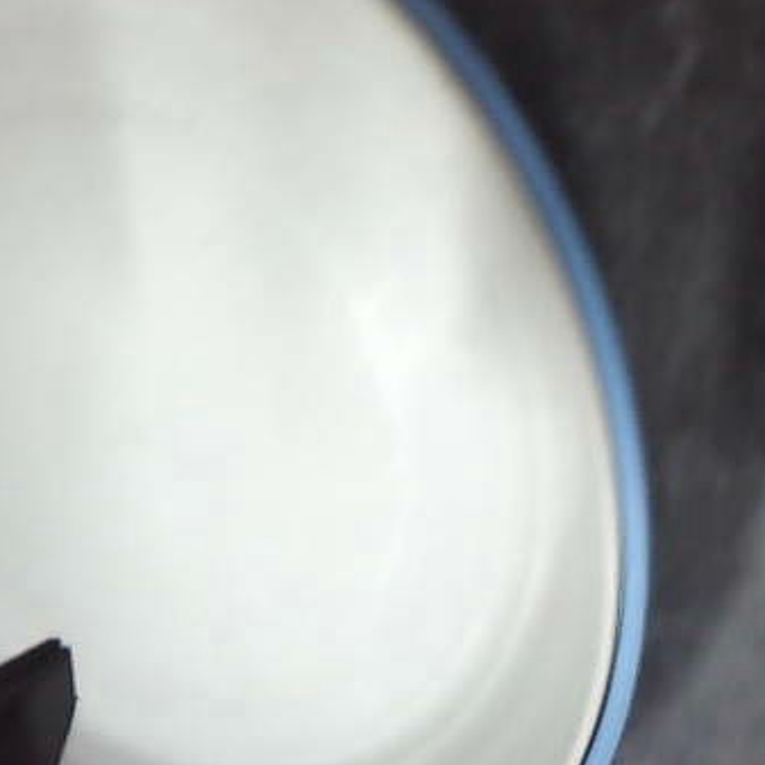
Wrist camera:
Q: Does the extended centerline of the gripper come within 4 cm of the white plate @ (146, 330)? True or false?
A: false
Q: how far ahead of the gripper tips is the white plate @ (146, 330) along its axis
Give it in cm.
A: 8.5
